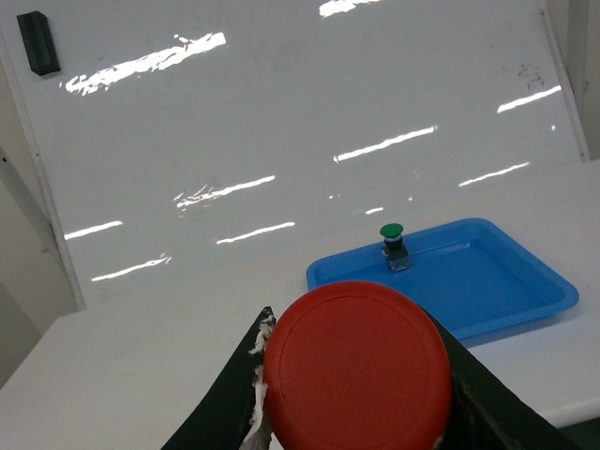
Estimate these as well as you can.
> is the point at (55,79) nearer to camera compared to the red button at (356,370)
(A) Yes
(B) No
B
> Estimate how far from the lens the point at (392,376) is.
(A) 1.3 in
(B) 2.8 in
B
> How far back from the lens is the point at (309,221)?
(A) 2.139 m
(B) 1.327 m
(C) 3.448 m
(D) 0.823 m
D
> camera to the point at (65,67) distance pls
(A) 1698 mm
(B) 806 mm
B
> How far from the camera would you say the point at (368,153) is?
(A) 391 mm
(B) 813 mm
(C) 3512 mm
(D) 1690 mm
B
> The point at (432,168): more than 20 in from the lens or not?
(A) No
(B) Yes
B
